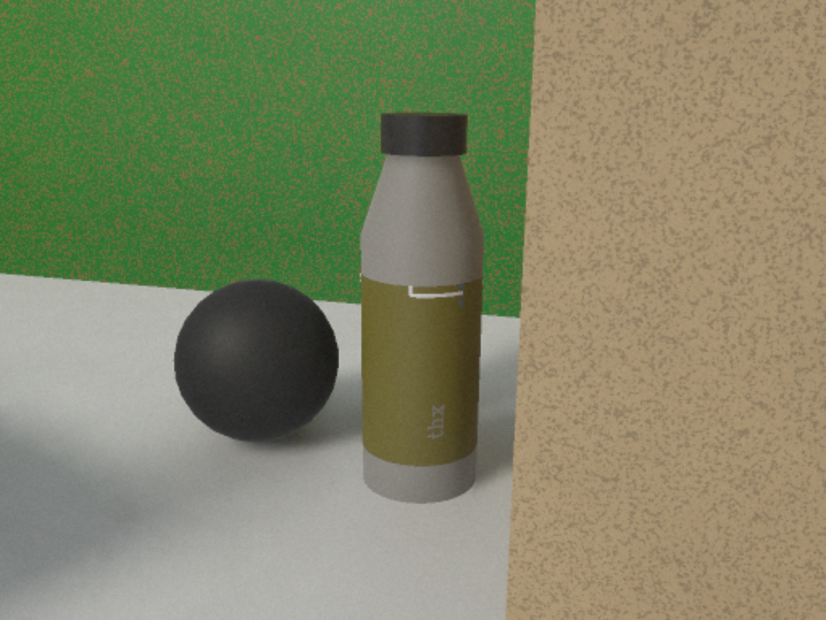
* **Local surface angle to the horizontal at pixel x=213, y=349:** 64°
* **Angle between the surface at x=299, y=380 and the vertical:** 1°
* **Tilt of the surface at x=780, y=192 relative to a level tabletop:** 90°
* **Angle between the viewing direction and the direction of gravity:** 74°
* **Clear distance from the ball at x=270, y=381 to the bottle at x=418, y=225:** 0.8 inches
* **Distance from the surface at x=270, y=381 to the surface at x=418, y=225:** 3.5 inches
